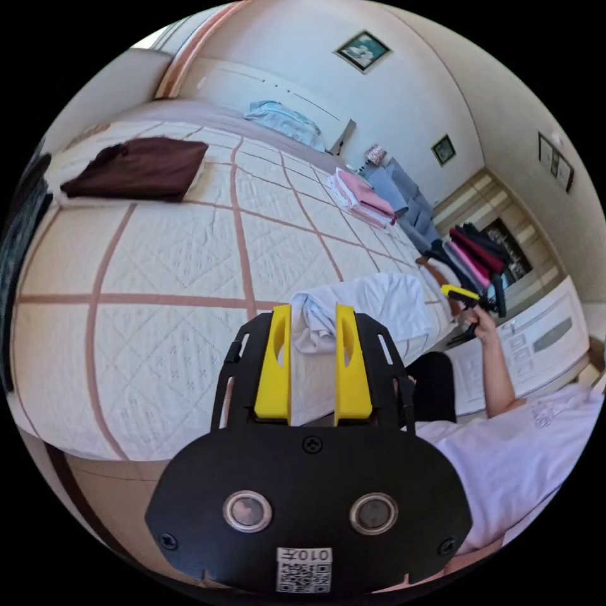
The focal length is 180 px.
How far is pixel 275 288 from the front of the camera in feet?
0.903

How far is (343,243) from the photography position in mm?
484

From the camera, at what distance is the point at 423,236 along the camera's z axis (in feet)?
10.657

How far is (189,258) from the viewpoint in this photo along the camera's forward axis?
215 mm

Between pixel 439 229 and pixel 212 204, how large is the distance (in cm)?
511.4

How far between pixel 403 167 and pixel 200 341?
3.807 meters

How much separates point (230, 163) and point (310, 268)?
1.410ft

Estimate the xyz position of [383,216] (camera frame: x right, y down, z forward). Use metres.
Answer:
(0.387, -0.459, 0.757)

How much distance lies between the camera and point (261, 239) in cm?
31.0

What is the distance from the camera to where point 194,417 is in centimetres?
15.4

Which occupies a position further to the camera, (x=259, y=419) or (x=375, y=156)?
(x=375, y=156)

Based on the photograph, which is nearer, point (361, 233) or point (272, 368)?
point (272, 368)

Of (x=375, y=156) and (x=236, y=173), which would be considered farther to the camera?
(x=375, y=156)

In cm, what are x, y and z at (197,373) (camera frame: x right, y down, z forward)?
(-12.1, 7.2, 17.0)

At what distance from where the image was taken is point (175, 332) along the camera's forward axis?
171mm

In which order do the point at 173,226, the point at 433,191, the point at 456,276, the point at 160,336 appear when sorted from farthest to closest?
the point at 433,191 > the point at 456,276 > the point at 173,226 > the point at 160,336

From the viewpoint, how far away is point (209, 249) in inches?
9.47

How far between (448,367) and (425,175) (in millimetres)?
3911

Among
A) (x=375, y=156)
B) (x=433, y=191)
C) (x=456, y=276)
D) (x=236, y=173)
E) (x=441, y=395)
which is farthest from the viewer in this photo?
(x=433, y=191)

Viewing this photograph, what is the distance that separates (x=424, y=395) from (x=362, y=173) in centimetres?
305.7

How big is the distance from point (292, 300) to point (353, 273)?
22.0 centimetres

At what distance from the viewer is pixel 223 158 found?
398mm

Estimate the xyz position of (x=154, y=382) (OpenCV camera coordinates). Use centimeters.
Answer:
(-16.3, 7.9, 14.0)
